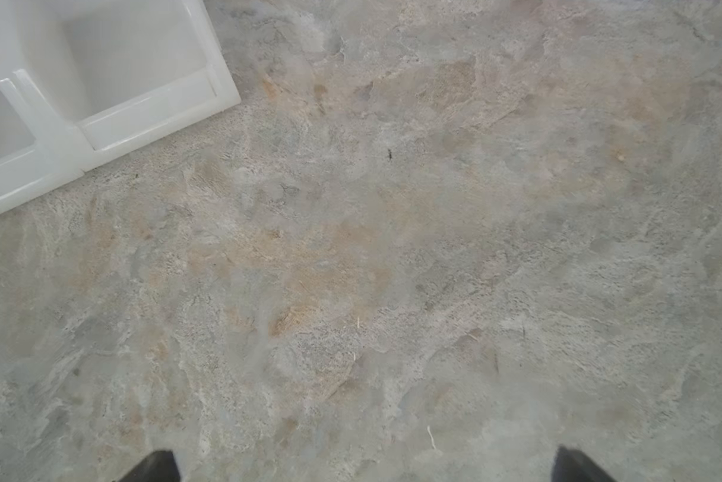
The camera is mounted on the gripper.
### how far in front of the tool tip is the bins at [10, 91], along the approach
Something like 20.1cm.

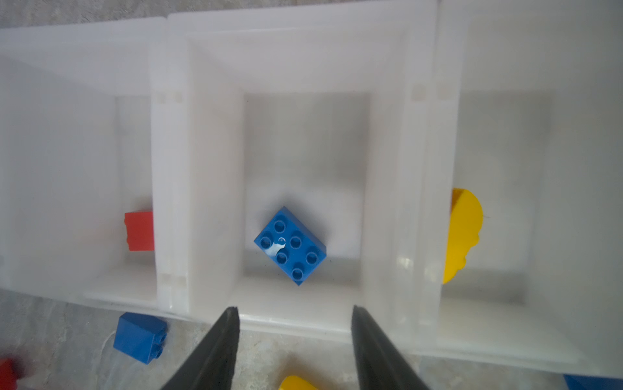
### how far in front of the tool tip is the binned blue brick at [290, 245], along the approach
Something like 6.7cm.

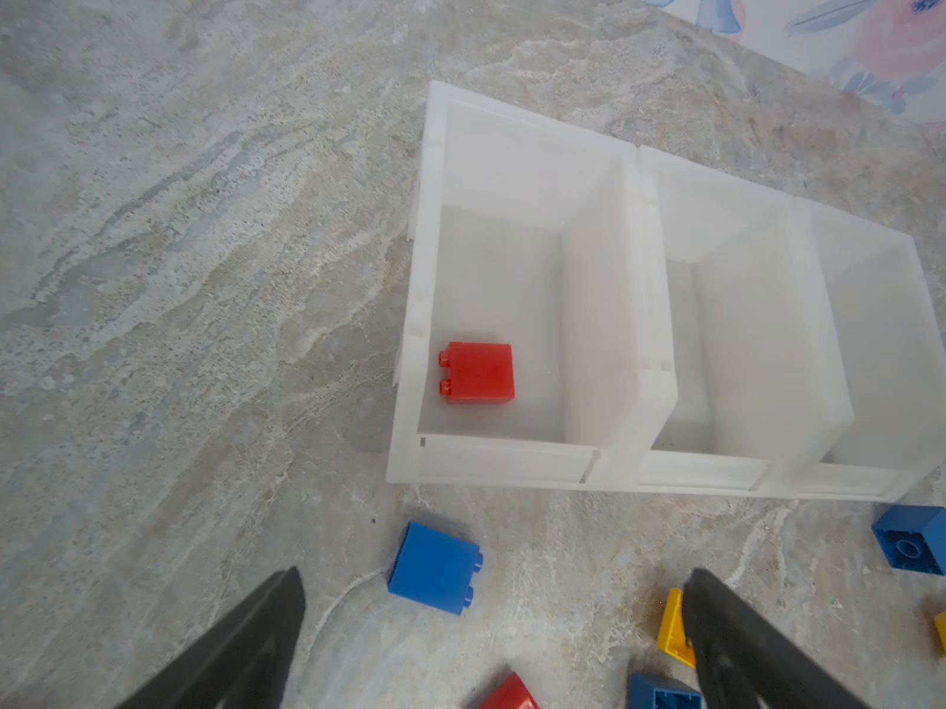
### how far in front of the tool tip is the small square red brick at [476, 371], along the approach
Something like 13.8cm.

